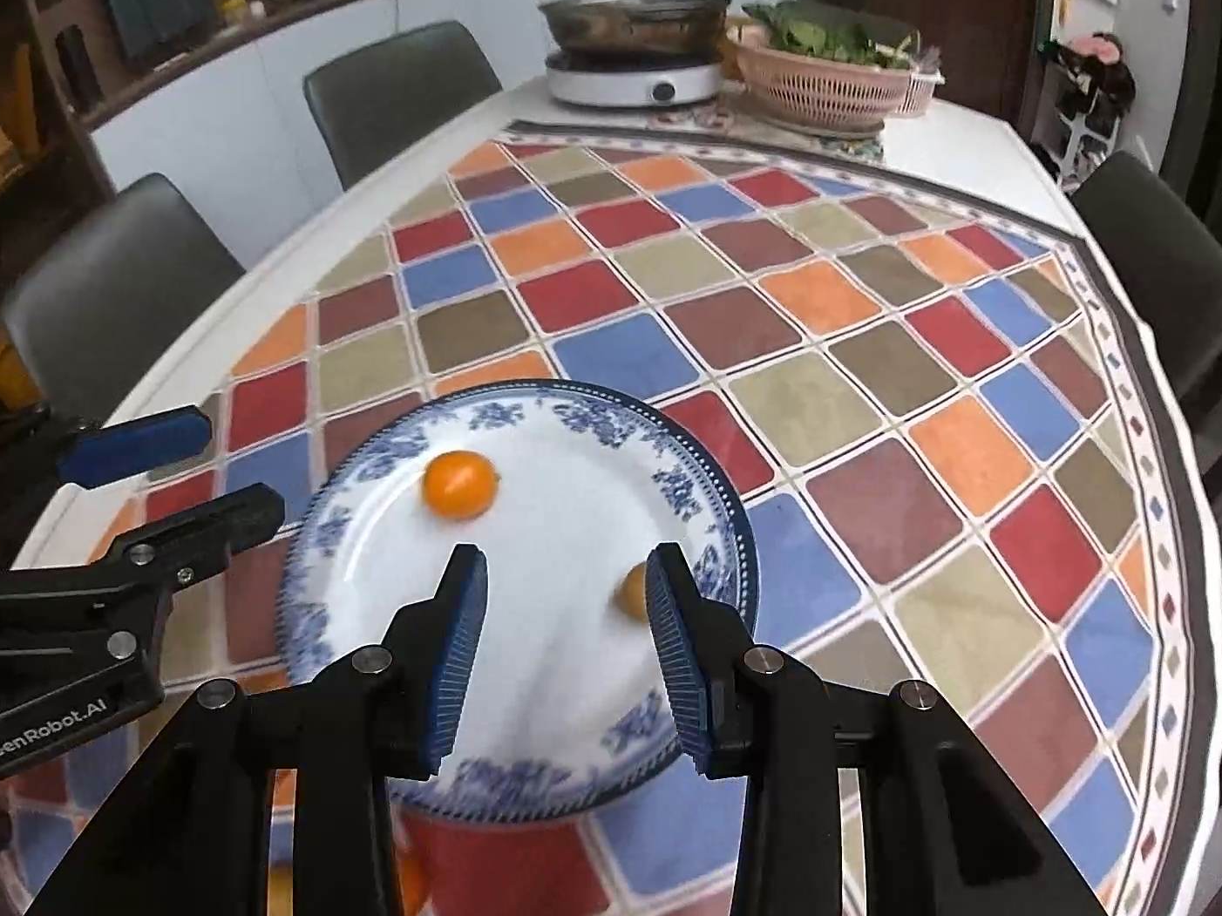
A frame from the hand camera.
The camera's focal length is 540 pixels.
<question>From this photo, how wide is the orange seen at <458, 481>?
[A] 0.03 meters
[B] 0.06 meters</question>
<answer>A</answer>
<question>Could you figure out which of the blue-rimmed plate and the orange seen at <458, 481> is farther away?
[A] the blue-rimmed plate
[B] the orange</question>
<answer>B</answer>
